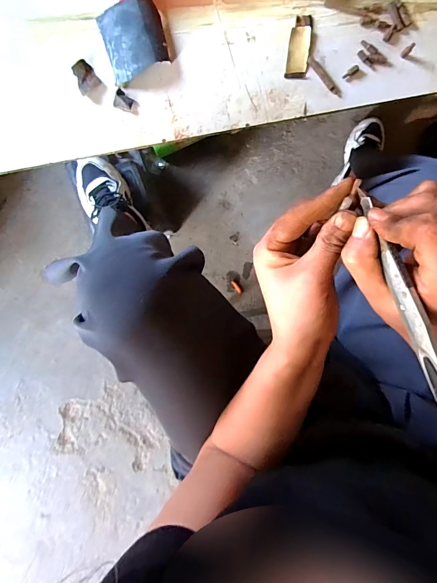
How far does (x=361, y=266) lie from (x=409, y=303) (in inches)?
1.41

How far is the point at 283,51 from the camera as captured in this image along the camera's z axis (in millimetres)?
484

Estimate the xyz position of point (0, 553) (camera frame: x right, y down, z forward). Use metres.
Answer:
(-0.565, 0.664, 1.050)

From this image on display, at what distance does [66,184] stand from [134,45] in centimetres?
53.0

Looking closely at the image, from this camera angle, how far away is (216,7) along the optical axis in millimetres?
479

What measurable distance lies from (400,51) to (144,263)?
532mm

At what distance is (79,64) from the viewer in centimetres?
48.3

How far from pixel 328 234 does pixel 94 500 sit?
3.484 ft

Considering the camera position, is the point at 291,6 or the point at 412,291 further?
the point at 291,6

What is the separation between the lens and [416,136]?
87.6cm

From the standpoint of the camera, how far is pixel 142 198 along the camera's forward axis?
0.775 meters

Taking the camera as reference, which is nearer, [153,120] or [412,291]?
[412,291]

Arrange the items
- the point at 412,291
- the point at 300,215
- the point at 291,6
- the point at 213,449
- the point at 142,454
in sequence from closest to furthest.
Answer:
the point at 412,291, the point at 300,215, the point at 213,449, the point at 291,6, the point at 142,454

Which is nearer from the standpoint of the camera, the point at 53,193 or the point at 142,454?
the point at 53,193

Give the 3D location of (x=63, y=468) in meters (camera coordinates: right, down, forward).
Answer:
(-0.412, 0.459, 1.038)

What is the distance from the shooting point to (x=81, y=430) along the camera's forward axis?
102.9cm

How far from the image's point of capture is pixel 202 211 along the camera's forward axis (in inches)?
37.68

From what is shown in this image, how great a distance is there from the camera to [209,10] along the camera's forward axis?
1.567ft

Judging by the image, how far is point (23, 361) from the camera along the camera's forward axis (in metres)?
1.001

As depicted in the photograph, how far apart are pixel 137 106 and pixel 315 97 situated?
11.02 inches

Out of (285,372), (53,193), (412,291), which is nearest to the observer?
(412,291)

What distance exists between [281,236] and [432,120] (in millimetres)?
927

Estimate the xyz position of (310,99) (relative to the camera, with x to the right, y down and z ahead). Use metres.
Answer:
(0.145, -0.305, 0.494)
